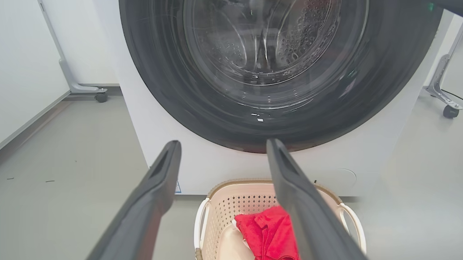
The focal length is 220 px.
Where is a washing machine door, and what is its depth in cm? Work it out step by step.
Location: (391, 62)
Opposite edges: (130, 52), (426, 52)
Size in pixels = 426 − 130 = 296 px
True size ≈ 42.8 cm
Depth = focal length × true size ÷ size in pixels = 220 × 42.8 ÷ 296 = 31.8 cm
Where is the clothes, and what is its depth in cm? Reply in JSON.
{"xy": [267, 228], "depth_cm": 40.2}
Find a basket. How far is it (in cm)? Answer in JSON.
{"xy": [224, 206], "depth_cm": 45.4}
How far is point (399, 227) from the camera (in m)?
0.515
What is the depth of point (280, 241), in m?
0.381
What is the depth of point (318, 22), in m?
0.332
